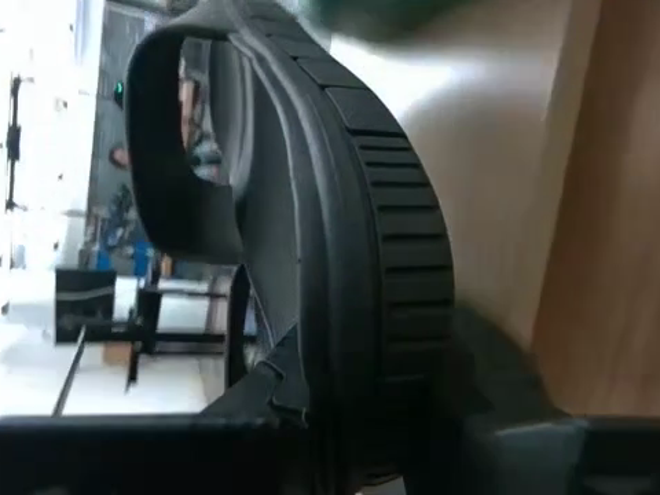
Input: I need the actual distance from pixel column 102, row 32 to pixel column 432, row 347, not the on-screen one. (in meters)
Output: Around 3.996 meters.
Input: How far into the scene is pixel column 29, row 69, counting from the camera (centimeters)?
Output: Around 317.5 centimeters.
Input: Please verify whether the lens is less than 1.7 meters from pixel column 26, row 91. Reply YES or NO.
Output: NO.
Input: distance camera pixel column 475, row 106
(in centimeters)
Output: Around 17.5 centimeters.
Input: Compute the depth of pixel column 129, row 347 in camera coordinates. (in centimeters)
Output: Around 331.7 centimeters.
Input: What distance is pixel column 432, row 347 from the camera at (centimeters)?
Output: Around 7.5 centimeters.
